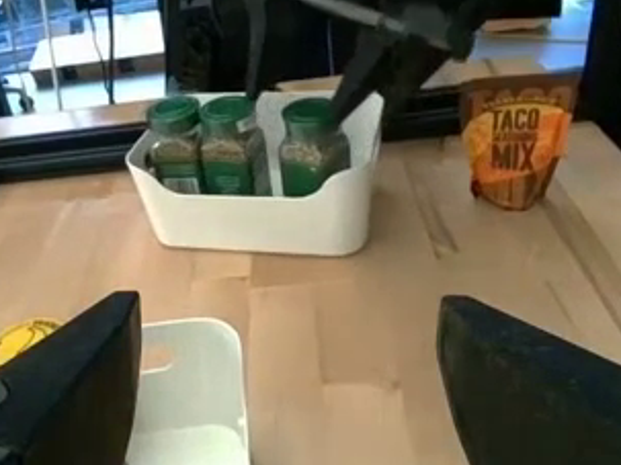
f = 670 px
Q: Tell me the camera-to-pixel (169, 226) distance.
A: 20.8 in
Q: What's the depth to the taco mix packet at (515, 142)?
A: 20.9 in
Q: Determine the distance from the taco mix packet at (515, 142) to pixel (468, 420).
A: 18.2 in
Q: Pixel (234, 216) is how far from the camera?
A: 20.4 in
